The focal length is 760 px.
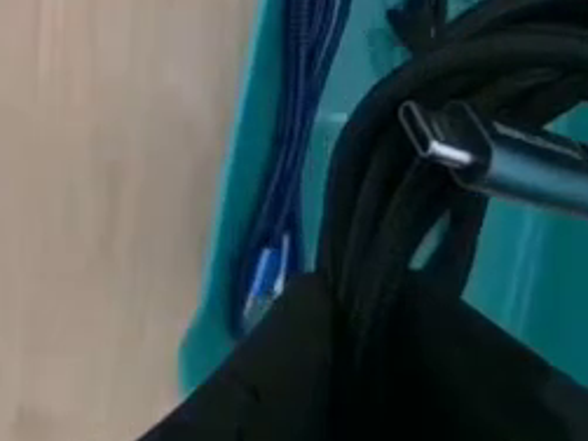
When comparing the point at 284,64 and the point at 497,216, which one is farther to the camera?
the point at 497,216

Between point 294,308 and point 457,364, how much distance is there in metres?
0.022

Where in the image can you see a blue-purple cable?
(296, 123)

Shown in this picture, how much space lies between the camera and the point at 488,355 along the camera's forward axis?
3.09 inches

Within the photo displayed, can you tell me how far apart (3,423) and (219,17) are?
172mm

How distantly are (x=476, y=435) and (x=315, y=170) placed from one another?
0.226 meters

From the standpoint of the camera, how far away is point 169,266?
28.8 centimetres

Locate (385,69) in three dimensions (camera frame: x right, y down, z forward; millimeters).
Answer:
(34, -58, 289)

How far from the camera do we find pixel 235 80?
285 millimetres

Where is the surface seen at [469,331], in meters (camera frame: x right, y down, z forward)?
(0.019, 0.012, 0.085)

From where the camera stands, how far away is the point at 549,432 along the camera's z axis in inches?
2.50

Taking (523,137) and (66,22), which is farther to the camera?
(66,22)

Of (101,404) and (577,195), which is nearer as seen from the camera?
(577,195)

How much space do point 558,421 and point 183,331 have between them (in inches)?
9.26

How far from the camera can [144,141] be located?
28.4 cm

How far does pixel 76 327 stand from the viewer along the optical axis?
28.7 centimetres

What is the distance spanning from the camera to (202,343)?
228 millimetres

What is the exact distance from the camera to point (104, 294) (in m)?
0.287
